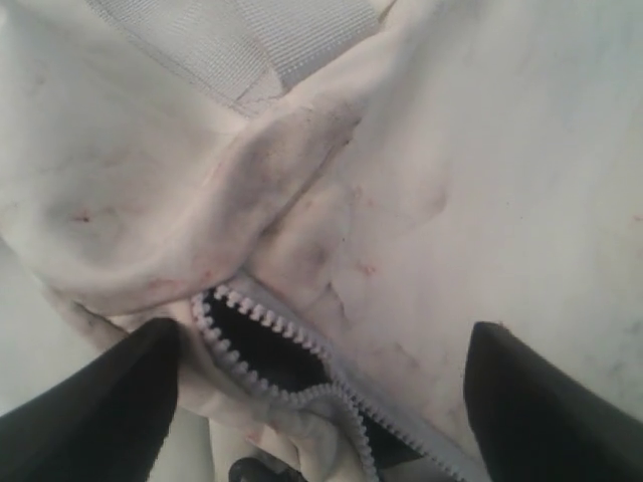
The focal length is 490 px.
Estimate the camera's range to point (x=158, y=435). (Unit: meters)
0.105 m
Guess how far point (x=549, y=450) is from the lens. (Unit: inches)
3.3 in
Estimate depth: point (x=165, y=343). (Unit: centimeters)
10.4 cm
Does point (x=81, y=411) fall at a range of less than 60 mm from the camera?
no
